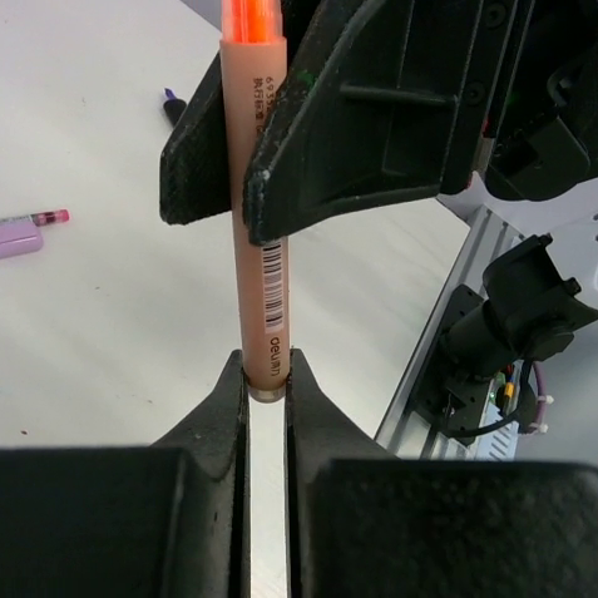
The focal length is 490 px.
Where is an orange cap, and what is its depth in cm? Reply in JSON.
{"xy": [250, 18], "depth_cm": 8.3}
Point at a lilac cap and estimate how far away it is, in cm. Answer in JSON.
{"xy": [13, 240], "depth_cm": 36.1}
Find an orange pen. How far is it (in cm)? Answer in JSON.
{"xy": [253, 43], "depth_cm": 8.4}
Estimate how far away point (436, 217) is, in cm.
65.4
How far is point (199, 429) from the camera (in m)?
0.088
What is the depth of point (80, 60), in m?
0.529
